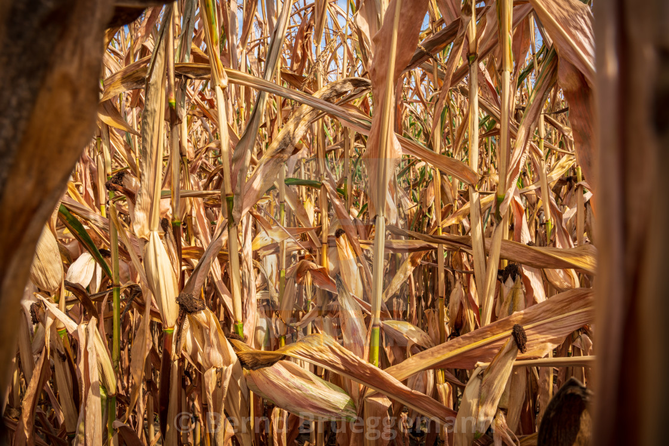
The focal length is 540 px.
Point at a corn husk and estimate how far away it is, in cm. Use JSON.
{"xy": [301, 391], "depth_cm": 95.1}
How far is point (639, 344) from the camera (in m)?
0.325
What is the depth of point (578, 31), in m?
0.825
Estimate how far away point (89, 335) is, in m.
1.020
